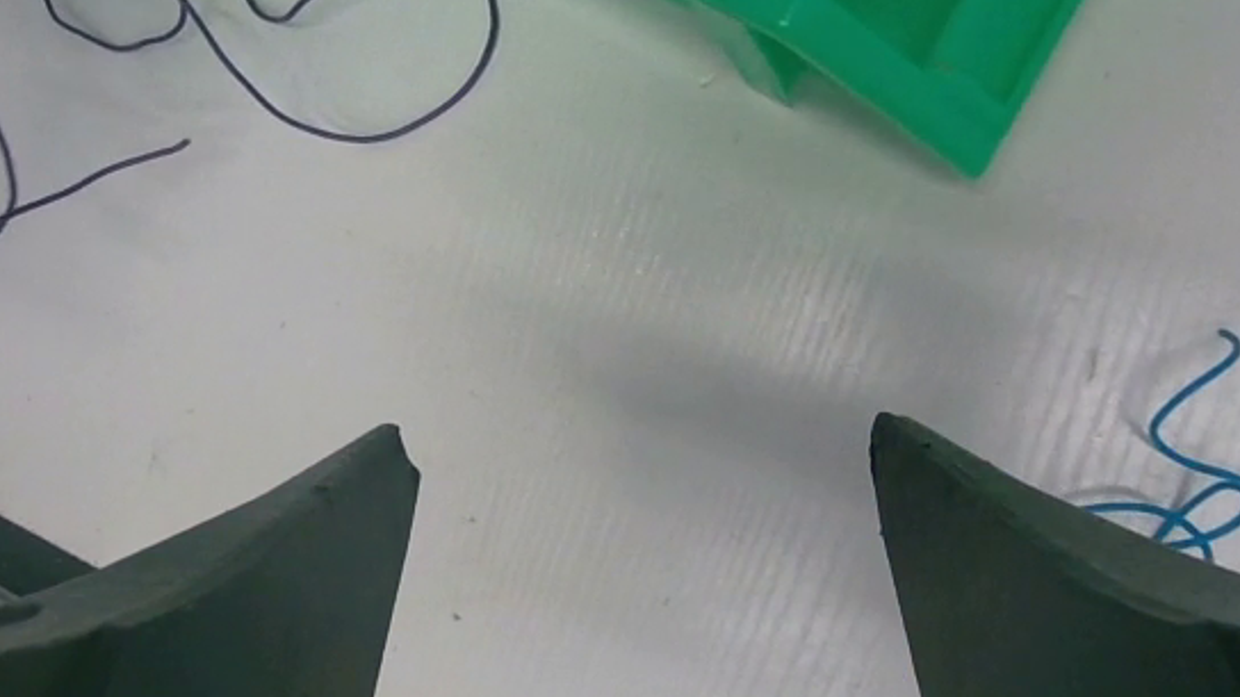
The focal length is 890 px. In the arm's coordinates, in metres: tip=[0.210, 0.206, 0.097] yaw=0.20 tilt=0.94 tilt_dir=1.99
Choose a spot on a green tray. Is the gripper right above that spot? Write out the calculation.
Green tray: pixel (944, 46)
Where the gripper would land: (741, 408)
Gap right in the image ≈ 0.050 m
Gap up in the image ≈ 0.076 m
Image right, in the arm's axes = (cos(yaw), sin(yaw)) = (cos(0.20), sin(0.20)) = (0.980, 0.199)
Image up, in the arm's axes = (-sin(yaw), cos(yaw)) = (-0.199, 0.980)
Move = gap right * image right + gap up * image up = 0.050 * (0.980, 0.199) + 0.076 * (-0.199, 0.980) = (0.034, 0.084) m
Target = tip + move = (0.210, 0.206) + (0.034, 0.084) = (0.244, 0.290) m
Length of the move = sqrt(0.034^2 + 0.084^2) = 0.091 m
Lined up (within 0.02 m)? 0.091 >= 0.02, so no
